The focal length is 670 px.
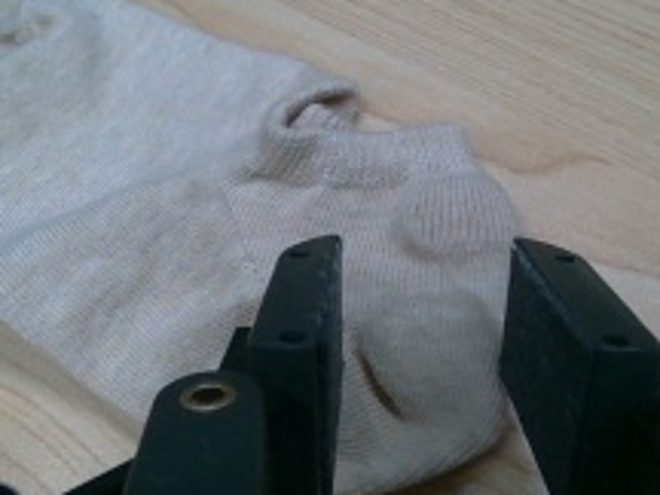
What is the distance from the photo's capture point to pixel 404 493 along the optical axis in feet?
0.323

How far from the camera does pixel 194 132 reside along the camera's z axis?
0.457 ft

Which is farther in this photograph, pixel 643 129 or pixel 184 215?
pixel 643 129

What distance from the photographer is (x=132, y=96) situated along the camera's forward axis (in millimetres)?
151

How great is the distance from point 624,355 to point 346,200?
2.45 inches

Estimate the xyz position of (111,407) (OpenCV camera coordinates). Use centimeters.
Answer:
(-3.5, 2.6, 10.9)

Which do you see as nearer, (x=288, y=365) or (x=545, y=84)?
(x=288, y=365)

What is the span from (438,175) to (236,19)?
0.084 metres

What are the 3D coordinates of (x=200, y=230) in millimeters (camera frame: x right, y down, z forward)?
(-21, -3, 112)

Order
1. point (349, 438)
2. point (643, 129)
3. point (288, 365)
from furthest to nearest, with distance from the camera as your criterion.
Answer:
point (643, 129) > point (349, 438) > point (288, 365)

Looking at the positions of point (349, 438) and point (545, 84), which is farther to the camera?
point (545, 84)

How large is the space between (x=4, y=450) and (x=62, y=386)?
14mm

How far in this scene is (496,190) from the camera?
0.370 feet

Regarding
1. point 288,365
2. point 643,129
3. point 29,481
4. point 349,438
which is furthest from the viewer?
point 643,129

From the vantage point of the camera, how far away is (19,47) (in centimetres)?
16.0

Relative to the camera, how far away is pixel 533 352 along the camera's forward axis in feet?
0.268

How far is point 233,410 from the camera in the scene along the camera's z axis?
0.214ft

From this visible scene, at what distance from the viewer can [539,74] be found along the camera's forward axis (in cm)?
15.3

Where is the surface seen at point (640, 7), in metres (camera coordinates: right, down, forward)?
(0.077, -0.060, 0.162)

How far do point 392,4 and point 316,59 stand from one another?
2.7 centimetres

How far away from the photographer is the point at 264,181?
0.395 feet

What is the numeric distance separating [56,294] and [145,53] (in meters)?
0.075
